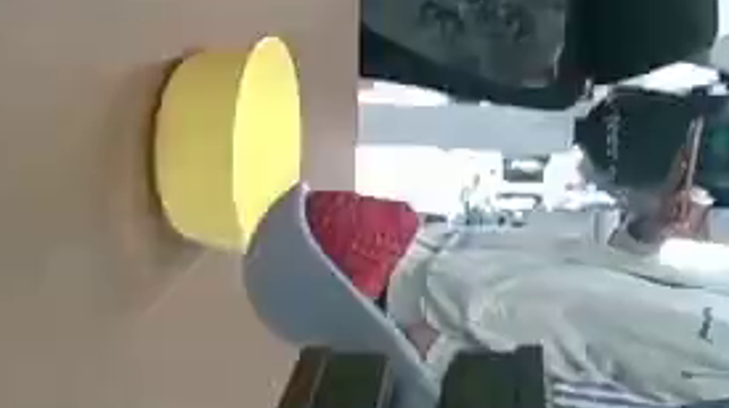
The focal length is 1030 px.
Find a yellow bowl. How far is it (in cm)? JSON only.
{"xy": [229, 117], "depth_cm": 49.3}
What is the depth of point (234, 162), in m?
0.490
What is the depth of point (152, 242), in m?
0.518
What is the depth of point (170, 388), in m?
0.545
